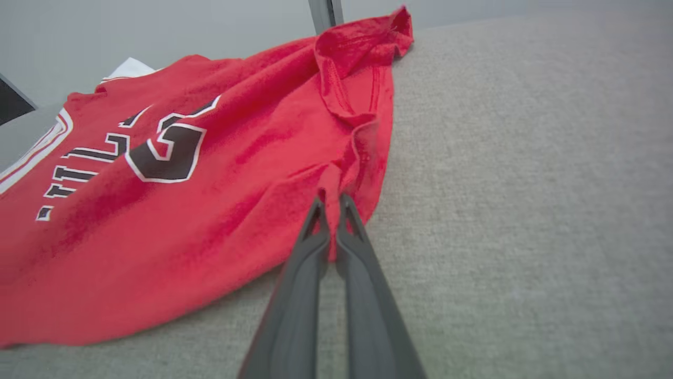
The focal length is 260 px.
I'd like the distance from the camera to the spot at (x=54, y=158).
0.211 m from the camera.
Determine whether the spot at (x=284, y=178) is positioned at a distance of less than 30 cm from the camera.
yes
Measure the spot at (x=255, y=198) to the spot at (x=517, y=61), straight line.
It's about 0.220 m.
